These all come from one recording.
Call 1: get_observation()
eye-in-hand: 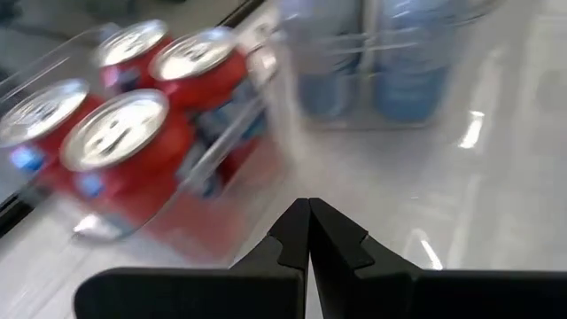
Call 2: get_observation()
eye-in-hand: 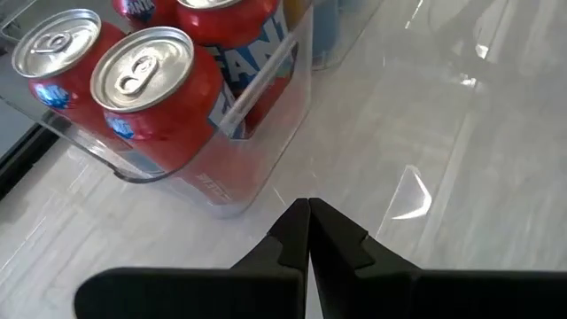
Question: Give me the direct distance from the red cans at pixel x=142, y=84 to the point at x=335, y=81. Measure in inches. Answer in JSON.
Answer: {"value_in": 7.2}

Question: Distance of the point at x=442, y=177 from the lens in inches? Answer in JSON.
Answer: {"value_in": 8.3}

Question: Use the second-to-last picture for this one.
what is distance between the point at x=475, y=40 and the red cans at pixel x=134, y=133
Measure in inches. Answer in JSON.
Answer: {"value_in": 14.5}

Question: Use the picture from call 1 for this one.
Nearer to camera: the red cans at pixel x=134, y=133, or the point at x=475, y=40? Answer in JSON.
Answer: {"value": "red cans at pixel x=134, y=133"}

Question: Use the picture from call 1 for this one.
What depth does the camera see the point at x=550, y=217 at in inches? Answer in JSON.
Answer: {"value_in": 7.6}

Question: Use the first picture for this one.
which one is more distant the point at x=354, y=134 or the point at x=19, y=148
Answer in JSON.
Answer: {"value": "point at x=354, y=134"}

